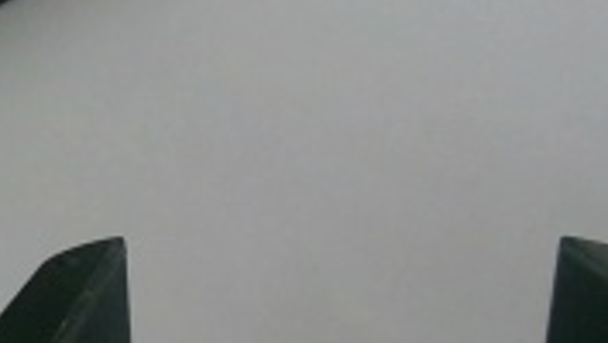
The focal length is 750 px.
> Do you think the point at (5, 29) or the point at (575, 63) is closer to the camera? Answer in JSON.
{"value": "point at (575, 63)"}
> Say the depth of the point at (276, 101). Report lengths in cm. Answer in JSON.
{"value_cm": 28.9}
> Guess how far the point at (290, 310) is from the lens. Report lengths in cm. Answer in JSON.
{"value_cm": 22.6}
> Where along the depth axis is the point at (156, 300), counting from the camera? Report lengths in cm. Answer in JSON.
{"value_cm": 23.3}
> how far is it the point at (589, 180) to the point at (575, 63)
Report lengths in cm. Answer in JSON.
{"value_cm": 5.7}
